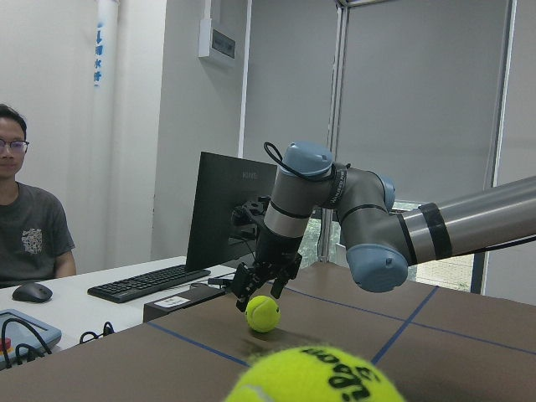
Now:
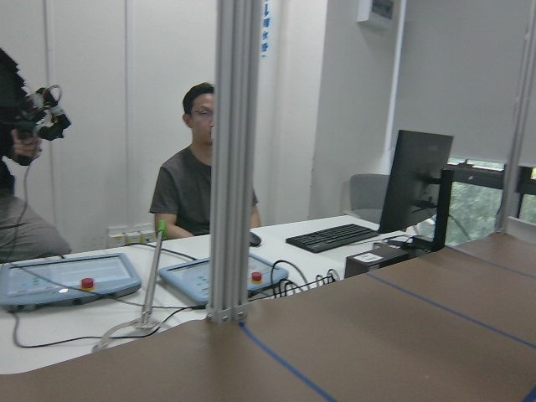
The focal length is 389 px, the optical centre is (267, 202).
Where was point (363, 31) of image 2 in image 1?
[205, 67]
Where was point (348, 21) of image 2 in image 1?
[189, 55]
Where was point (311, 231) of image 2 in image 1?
[127, 277]
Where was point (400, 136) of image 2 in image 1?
[204, 159]
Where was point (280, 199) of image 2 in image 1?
[121, 243]
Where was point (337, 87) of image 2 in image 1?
[178, 122]
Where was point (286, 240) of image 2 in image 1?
[88, 291]
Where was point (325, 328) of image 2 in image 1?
out of view
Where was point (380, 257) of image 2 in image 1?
[188, 299]
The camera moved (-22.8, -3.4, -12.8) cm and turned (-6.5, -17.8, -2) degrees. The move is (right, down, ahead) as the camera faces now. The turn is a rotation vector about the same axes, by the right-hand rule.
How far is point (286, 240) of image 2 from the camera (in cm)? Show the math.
Match in image 1: (88, 291)
Lens distortion: small
Without the rotation = (88, 291) rotated by (6.5, 17.8, 2) degrees = (220, 236)
Parallax in x = 220 − 286 = -66 px
Pixels from centre = 220 − 267 = -47 px
Depth = (focal length × move right − pixels from centre × move ahead) ÷ parallax = (389 × (-22.8) − (-47) × (-12.8)) ÷ (-66) = (-8869.2 − 601.6) ÷ (-66) = -9470.8 ÷ (-66) = 143.5 cm
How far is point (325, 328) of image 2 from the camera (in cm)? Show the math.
Match in image 1: out of view, so can't triangulate
Depth by eye ≈ 66.2 cm
